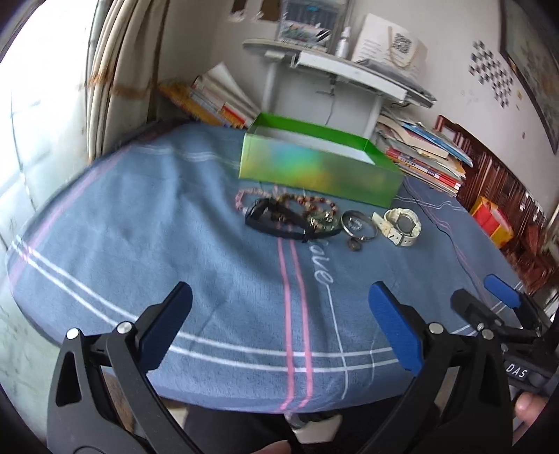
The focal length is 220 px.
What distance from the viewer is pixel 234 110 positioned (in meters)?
0.503

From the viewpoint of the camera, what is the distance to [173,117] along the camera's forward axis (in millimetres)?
516

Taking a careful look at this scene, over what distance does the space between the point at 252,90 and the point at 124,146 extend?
0.428 meters

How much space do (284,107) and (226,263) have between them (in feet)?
1.999

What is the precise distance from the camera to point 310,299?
0.188m

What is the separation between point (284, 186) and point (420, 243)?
0.247 m

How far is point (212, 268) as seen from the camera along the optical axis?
19.2 cm

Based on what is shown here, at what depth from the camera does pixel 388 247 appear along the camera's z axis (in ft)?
0.895

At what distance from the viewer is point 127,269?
0.165m

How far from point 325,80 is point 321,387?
2.439ft

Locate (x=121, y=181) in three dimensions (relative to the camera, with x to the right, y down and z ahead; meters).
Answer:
(-0.249, -0.064, 0.267)

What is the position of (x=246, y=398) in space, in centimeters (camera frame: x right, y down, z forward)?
(-2.3, 12.5, 11.2)

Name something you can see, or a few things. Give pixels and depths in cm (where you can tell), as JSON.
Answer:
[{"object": "cream watch", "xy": [401, 225], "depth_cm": 30.3}, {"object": "small dark ring", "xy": [354, 244]}, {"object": "open green box", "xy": [320, 167], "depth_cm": 31.8}, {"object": "blue-grey cloth", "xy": [174, 244], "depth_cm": 20.3}, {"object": "black cable", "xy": [447, 234]}, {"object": "silver bangle", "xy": [357, 225]}]

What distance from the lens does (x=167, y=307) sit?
0.079 meters

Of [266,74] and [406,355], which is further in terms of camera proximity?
[266,74]

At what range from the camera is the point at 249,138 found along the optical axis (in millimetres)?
295

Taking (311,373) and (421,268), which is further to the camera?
(421,268)

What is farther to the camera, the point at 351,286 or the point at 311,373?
the point at 351,286
